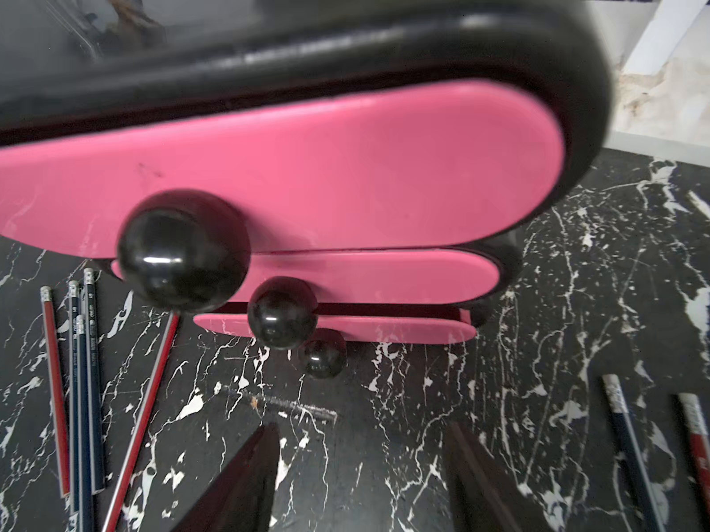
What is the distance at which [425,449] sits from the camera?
180mm

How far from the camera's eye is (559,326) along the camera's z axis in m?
0.191

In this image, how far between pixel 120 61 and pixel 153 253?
3.5cm

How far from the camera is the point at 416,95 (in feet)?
0.162

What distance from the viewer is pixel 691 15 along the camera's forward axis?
7.64 inches

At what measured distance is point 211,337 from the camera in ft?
0.800

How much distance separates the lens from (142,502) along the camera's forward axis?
20.4cm

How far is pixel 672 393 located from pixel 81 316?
44.2 cm

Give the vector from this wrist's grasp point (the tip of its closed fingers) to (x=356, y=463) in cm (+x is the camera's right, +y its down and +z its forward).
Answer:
(-0.2, 6.4, 9.1)

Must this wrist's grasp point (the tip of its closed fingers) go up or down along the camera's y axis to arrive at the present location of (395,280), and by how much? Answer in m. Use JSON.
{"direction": "up", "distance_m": 0.046}

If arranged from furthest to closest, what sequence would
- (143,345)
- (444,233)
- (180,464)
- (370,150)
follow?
(143,345) → (180,464) → (444,233) → (370,150)

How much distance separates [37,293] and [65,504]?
198 mm

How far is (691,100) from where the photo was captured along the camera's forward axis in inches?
8.60

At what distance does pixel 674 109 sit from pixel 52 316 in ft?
1.808

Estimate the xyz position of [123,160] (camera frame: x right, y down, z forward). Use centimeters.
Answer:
(-5.2, -2.2, 6.8)

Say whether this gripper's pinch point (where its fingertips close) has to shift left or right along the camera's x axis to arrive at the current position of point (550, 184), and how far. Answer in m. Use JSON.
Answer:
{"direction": "right", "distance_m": 0.038}

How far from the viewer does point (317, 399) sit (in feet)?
0.674

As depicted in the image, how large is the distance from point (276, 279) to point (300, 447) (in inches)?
5.04

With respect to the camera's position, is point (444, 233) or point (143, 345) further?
point (143, 345)

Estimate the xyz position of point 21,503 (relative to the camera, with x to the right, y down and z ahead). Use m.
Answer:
(-0.244, 0.163, 0.222)

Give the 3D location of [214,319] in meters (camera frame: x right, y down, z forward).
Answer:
(-0.084, 0.030, 0.180)

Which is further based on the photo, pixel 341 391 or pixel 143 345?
pixel 143 345

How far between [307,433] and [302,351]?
0.062m

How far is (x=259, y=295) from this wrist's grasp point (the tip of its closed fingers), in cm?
6.4

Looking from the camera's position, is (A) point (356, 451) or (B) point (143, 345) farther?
(B) point (143, 345)

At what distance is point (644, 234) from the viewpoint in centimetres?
20.3

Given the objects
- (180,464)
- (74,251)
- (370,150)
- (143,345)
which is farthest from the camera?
(143,345)
